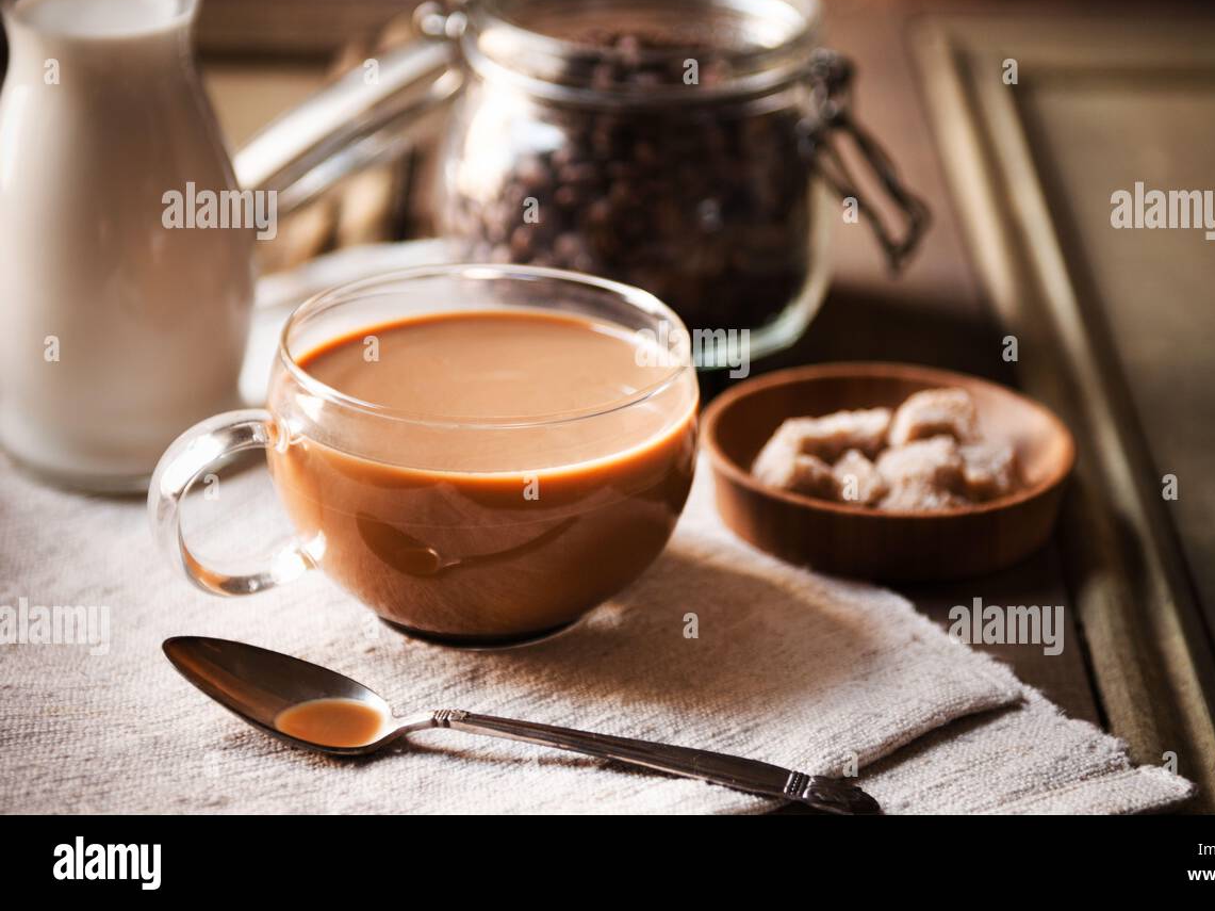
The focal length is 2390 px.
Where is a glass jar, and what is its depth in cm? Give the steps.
Position in the image: (662, 140)
Edges: (438, 31), (915, 243)
Span in the image = √((915 - 438)² + (243 - 31)²) = 522 px
True span ≈ 13.7 cm
Depth = focal length · true span / span in the image = 2390 · 13.7 / 522 = 62.7 cm
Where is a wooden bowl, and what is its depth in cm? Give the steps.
Position in the image: (873, 527)
Edges: (710, 458), (1060, 497)
Span in the image = √((1060 - 710)² + (497 - 458)²) = 352 px
True span ≈ 8.1 cm
Depth = focal length · true span / span in the image = 2390 · 8.1 / 352 = 55.0 cm
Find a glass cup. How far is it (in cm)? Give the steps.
Position in the image: (457, 473)
Edges: (150, 494), (693, 449)
Span in the image = √((693 - 150)² + (494 - 449)²) = 545 px
True span ≈ 11.5 cm
Depth = focal length · true span / span in the image = 2390 · 11.5 / 545 = 50.4 cm
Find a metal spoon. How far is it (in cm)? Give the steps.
Position in the image: (308, 681)
Edges: (164, 653), (877, 809)
Span in the image = √((877 - 164)² + (809 - 653)²) = 730 px
True span ≈ 15.0 cm
Depth = focal length · true span / span in the image = 2390 · 15.0 / 730 = 49.1 cm
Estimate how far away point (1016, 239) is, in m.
0.717
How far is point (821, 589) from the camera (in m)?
0.543
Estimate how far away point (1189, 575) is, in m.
0.562
